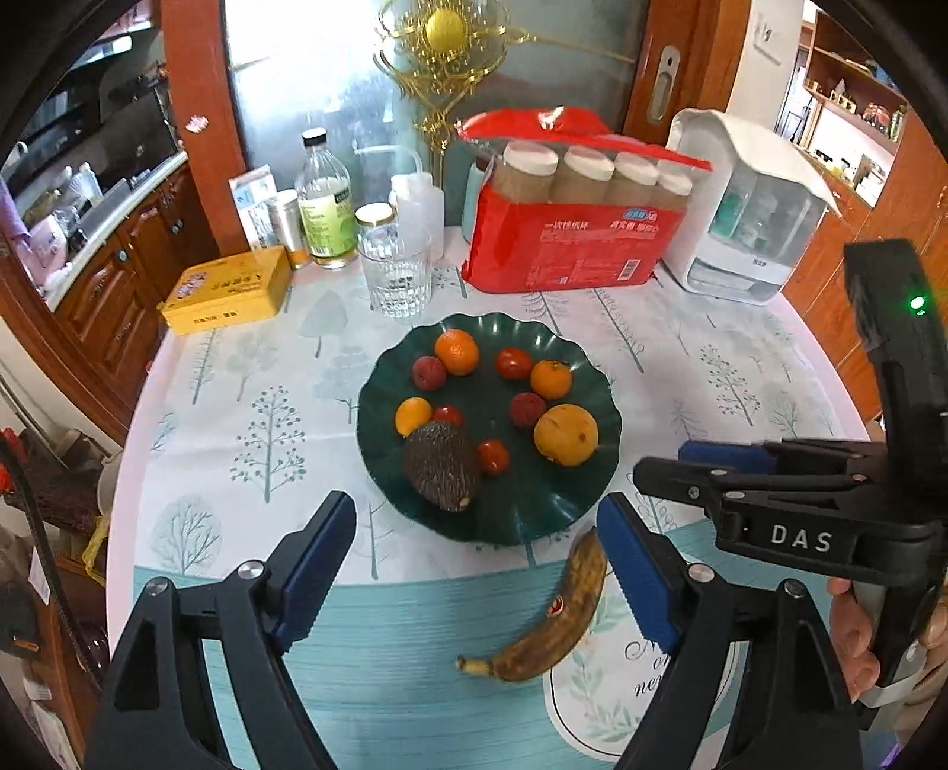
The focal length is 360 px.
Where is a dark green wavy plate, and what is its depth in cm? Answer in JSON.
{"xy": [538, 498], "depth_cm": 29.9}
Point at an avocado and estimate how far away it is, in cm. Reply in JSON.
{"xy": [439, 458], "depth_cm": 26.0}
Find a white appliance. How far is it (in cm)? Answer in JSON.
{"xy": [755, 212], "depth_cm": 36.2}
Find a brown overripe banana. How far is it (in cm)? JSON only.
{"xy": [534, 653], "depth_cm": 21.0}
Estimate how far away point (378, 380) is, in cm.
33.9
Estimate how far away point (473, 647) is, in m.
0.23
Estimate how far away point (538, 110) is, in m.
0.28
